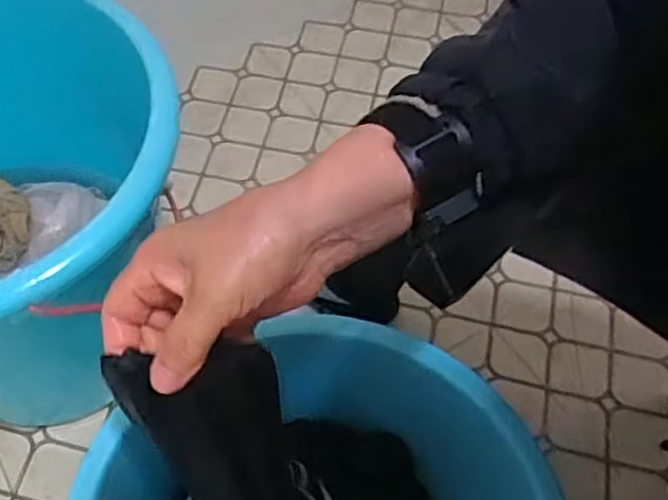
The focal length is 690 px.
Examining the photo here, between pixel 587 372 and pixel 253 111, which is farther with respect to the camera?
pixel 253 111

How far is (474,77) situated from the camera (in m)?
0.36

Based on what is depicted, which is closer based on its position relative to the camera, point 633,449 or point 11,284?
point 11,284

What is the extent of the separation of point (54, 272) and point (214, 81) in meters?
0.69

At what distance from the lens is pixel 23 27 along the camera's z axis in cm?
69.5

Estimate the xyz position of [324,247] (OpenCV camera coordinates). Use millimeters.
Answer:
(-5, -1, 336)

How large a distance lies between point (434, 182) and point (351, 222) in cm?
5.2

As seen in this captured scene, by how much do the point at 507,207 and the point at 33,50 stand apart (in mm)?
569

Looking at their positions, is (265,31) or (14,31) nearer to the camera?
(14,31)

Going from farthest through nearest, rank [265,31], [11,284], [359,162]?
[265,31] > [11,284] > [359,162]

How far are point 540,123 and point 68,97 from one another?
1.967 ft

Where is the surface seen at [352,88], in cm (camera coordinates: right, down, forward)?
(2.6, -25.6, 114.0)

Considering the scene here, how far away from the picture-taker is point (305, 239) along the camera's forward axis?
0.33 metres

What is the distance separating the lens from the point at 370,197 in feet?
1.12

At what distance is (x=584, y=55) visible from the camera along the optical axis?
0.37 meters

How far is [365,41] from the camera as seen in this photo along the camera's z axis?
1.21 meters

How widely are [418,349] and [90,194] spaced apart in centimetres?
49.2

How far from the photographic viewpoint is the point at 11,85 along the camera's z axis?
2.439 feet

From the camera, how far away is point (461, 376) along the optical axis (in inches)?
20.30

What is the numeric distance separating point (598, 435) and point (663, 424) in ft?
0.25

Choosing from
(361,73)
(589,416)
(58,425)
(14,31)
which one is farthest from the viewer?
(361,73)

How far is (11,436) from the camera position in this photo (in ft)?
2.52

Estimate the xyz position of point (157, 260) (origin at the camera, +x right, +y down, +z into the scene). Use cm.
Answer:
(-8.6, 0.5, 33.0)
